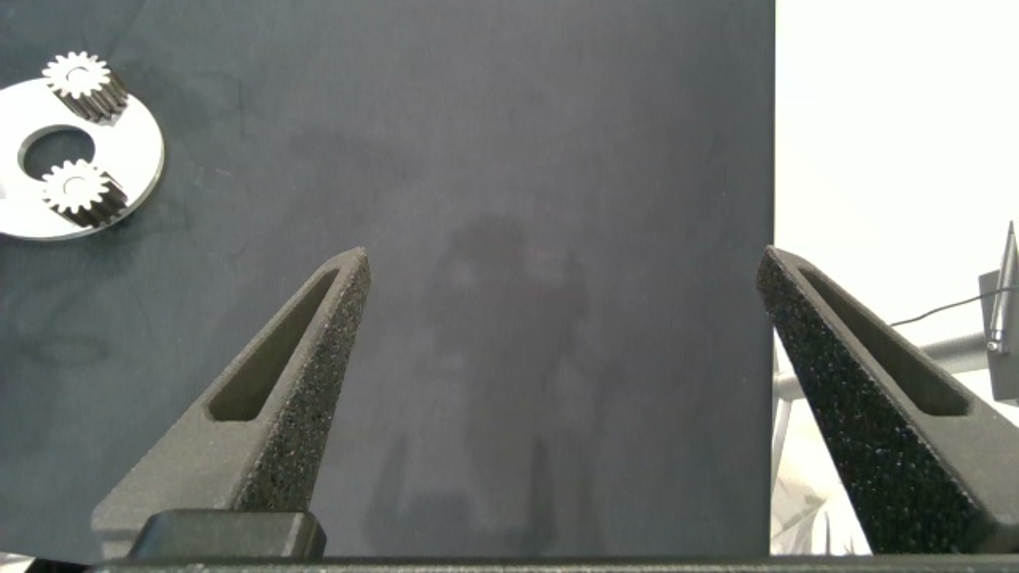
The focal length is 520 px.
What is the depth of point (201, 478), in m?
0.070
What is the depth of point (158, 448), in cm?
7.4
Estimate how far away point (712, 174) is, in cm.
50.7
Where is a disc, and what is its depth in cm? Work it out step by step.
Pixel: (142, 159)
Opposite edges: (82, 51), (82, 234)
Size in the image = 234 − 51 = 183 px
Actual size ≈ 13.3 cm
Depth = focal length × actual size ÷ size in the image = 520 × 13.3 ÷ 183 = 37.8 cm
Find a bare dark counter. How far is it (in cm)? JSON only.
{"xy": [526, 190], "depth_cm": 46.3}
